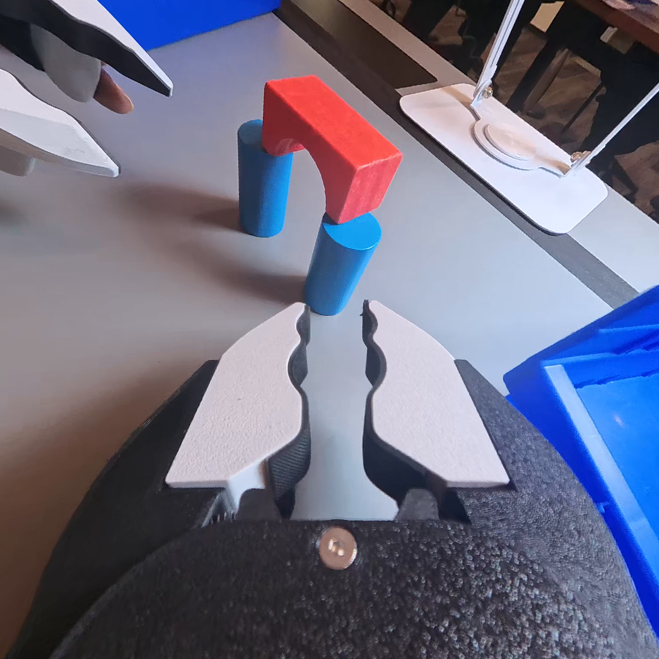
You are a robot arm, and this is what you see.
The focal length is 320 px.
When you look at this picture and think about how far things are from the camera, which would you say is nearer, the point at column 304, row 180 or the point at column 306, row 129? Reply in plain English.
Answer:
That would be the point at column 306, row 129.
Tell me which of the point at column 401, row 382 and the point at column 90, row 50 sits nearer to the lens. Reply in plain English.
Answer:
The point at column 401, row 382.
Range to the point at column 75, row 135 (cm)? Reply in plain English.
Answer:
The camera is 13.7 centimetres from the point at column 75, row 135.
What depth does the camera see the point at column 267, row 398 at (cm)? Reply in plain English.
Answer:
8.2 centimetres from the camera.
